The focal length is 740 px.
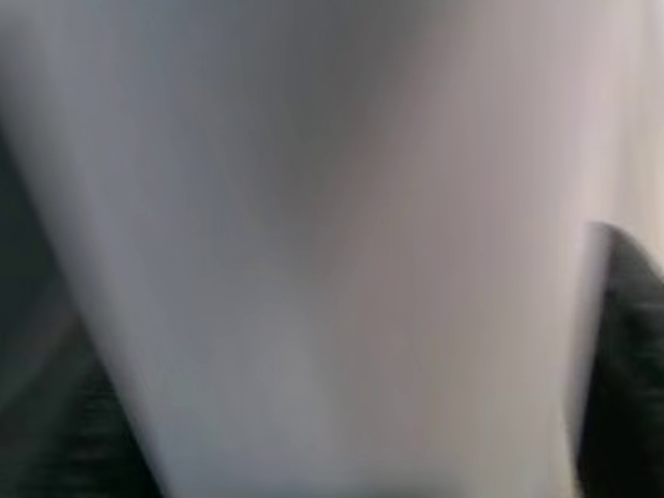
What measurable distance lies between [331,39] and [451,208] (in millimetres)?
17

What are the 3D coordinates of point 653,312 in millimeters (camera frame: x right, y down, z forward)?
(31, 6, 72)

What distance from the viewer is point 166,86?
55mm

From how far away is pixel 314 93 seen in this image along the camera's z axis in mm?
52

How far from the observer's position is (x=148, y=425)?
0.063 metres

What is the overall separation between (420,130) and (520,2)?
12 millimetres

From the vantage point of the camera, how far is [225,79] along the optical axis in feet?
0.173

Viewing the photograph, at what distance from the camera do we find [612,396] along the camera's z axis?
2.72 inches

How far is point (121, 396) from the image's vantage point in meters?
0.064

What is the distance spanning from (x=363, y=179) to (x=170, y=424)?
0.026m

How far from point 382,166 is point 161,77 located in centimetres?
1.8

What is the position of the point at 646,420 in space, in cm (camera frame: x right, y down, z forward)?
(2.7, 1.5, 6.6)

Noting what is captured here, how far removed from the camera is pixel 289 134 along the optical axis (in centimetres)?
5.4

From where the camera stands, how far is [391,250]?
0.060 m

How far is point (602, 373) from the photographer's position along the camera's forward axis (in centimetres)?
7.0

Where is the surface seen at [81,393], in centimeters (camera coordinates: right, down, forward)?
(-2.2, 1.2, 6.5)
